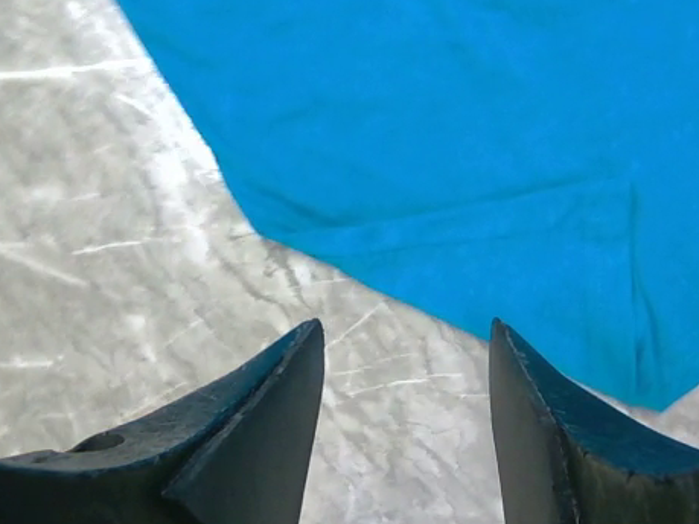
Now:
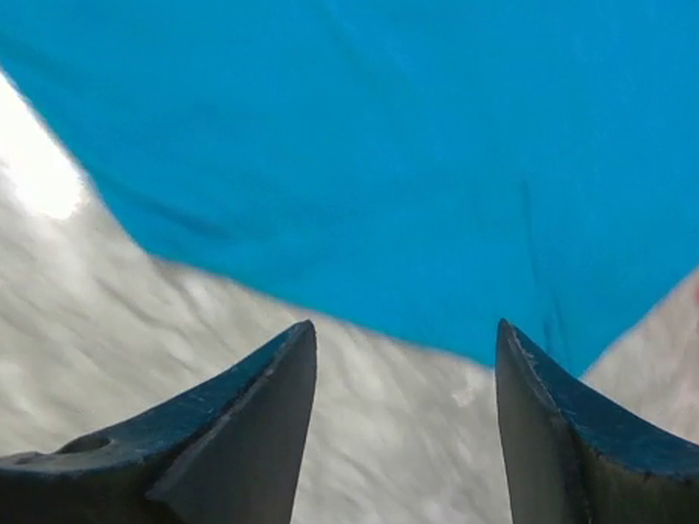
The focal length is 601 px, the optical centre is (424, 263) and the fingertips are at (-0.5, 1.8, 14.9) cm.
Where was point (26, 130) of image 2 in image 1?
[166, 112]
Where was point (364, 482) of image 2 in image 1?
[440, 473]
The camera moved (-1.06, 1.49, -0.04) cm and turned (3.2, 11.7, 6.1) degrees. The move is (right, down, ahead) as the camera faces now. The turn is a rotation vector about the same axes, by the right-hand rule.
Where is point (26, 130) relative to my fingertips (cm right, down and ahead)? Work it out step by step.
In image 1: (166, 112)
Lens distortion: small
With the camera's turn undone = (166, 112) rotated by (-3.2, -11.7, -6.1) degrees = (-6, 169)
Parallax in y = 169 − 130 = 39 px
Pixels from centre = 169 − 263 = -94 px
Depth = (focal length × move down − pixels from centre × move ahead) / parallax = (601 × 1.49 − (-94) × (-0.04)) / 39 = (895.49 − 3.76) / 39 = 891.73 / 39 = 22.9 cm
Right of the camera ≈ -15.4 cm
Down from the camera ≈ -5.1 cm
Offset = (right, down, depth) − fingertips = (-15.4, -5.1, 22.9) − (-0.5, 1.8, 14.9) = (-14.9, -6.9, 8.0) cm
Is that point where the fingertips would close? no
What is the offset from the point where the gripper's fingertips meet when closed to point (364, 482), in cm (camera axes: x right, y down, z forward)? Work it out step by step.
In image 1: (440, 473)
Lens distortion: small
With the camera's turn undone = (440, 473) rotated by (-3.2, -11.7, -6.1) degrees = (340, 518)
Parallax in y = 518 − 482 = 36 px
Pixels from centre = 518 − 263 = 255 px
Depth = (focal length × move down − pixels from centre × move ahead) / parallax = (601 × 1.49 − 255 × (-0.04)) / 36 = (895.49 − (-10.2)) / 36 = 905.69 / 36 = 25.2 cm
Right of the camera = (x − centre x) × depth / focal length = (364 − 424) × 25.2 / 601 = -2.5 cm
Down from the camera = (y − centre y) × depth / focal length = (482 − 263) × 25.2 / 601 = 9.2 cm
Offset = (right, down, depth) − fingertips = (-2.5, 9.2, 25.2) − (-0.5, 1.8, 14.9) = (-2.0, 7.4, 10.3) cm
Is that point where the fingertips would close? no
